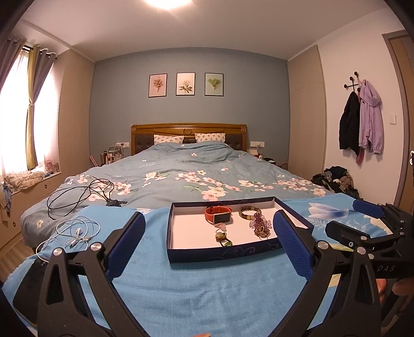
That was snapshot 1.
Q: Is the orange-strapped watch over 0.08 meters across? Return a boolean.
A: false
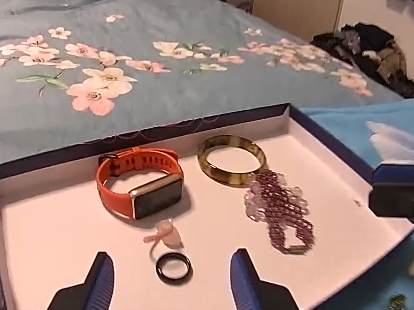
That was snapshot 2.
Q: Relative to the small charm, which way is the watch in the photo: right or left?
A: left
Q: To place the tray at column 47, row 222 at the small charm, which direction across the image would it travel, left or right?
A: right
